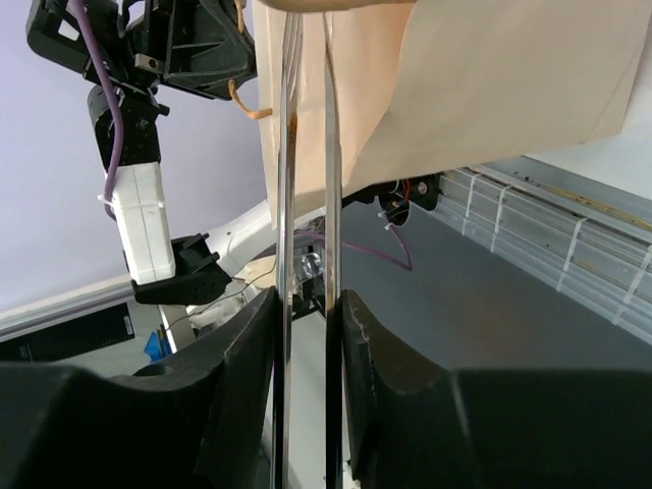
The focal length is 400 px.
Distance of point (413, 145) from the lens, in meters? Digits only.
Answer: 0.237
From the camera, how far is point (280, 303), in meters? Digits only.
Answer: 0.130
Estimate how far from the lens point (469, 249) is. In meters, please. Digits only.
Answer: 0.583
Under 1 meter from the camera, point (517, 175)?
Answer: yes
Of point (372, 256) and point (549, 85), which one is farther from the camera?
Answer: point (372, 256)
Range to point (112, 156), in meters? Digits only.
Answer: 0.397
